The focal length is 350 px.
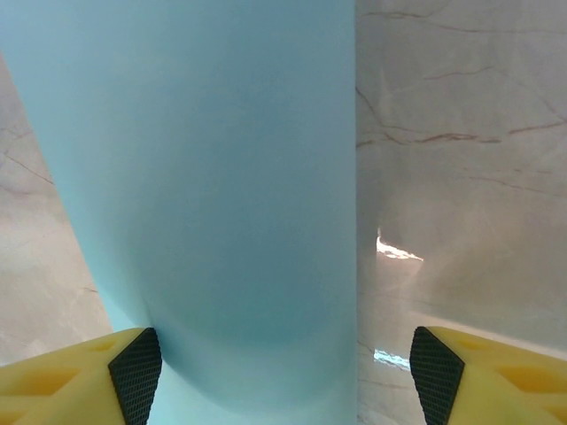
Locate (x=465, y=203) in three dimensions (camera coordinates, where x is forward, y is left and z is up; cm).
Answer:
(8.5, -4.6, 0.3)

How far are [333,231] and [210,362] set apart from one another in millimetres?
54

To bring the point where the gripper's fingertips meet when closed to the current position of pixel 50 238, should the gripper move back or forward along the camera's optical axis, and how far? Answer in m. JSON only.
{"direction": "forward", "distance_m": 0.060}

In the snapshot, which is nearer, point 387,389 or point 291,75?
point 291,75

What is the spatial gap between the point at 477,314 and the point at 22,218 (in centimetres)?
18.2

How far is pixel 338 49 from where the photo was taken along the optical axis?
75 mm

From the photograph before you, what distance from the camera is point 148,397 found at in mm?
87

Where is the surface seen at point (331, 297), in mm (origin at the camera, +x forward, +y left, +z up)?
(96, -15, -23)

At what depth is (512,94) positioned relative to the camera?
73 mm

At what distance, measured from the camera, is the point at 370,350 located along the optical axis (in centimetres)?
11.5

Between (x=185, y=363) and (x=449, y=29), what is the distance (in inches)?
4.32

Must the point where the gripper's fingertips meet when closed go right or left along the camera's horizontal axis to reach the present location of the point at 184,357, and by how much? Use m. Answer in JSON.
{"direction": "left", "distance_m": 0.030}

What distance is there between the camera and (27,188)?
14.4 centimetres

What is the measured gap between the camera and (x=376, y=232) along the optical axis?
0.097 m

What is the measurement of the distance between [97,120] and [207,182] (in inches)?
1.20

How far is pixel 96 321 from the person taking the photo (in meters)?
0.168

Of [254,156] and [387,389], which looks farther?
[387,389]

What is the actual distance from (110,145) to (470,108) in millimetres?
84

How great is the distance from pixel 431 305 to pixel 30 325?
209mm

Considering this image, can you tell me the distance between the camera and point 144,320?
0.337 ft

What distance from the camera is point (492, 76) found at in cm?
7.3

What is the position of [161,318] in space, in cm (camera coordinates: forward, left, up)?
(10.0, 3.4, -3.0)

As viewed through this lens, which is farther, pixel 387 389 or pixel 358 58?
pixel 387 389

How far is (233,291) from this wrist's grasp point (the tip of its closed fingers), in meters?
0.020

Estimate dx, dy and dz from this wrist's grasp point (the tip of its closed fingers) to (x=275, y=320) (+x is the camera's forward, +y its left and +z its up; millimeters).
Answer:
(3, 2, 5)
